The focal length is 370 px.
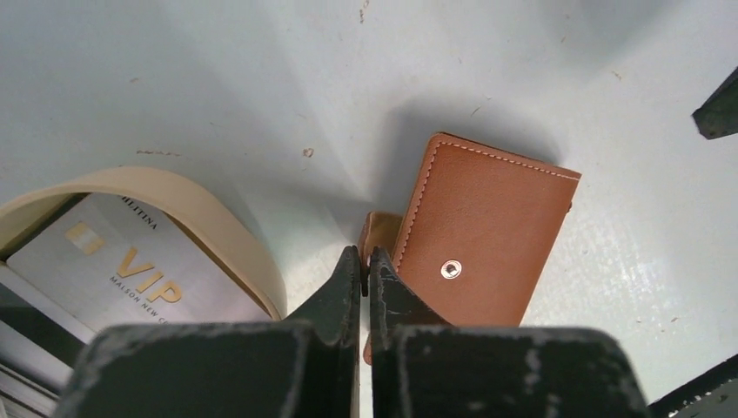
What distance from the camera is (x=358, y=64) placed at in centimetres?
14.8

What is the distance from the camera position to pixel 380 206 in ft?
0.548

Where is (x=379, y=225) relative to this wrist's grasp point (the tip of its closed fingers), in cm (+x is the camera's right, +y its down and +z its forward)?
(0.5, -1.1, 0.7)

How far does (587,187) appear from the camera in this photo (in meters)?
0.184

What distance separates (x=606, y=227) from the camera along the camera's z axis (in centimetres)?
19.3

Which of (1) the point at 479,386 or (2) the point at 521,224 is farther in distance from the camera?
(2) the point at 521,224

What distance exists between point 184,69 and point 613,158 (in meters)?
0.195

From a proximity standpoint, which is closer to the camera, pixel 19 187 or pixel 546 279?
pixel 19 187

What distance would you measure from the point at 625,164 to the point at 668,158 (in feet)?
0.084

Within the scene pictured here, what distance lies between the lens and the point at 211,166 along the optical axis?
0.489ft

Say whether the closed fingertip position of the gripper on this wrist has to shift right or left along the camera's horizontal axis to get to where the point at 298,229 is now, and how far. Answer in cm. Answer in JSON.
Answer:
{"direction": "left", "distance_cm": 3.0}

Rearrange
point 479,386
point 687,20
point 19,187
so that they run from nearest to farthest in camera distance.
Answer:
point 479,386 → point 19,187 → point 687,20

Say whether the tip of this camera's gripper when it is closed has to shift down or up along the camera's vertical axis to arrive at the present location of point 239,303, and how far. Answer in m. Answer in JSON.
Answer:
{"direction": "down", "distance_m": 0.020}

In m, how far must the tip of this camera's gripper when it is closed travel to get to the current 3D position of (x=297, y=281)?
0.041

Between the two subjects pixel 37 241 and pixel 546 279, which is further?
pixel 546 279

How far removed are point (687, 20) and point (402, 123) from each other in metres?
0.140

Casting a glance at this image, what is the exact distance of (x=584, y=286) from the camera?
20.2 centimetres

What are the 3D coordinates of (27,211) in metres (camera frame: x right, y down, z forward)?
(-0.107, 0.000, 0.115)

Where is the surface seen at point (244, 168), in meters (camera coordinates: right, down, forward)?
(-0.051, -0.017, 0.151)

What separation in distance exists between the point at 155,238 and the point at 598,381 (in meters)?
0.147

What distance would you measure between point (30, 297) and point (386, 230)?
136 millimetres

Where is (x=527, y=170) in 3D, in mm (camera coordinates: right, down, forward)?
(63, -16, 149)

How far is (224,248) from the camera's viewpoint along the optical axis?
0.120 meters

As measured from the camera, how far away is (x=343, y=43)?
14.5 centimetres

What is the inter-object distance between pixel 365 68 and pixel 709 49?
6.46 inches

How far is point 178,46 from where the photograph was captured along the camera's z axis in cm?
13.5

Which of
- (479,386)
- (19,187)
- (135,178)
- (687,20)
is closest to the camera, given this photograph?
(479,386)
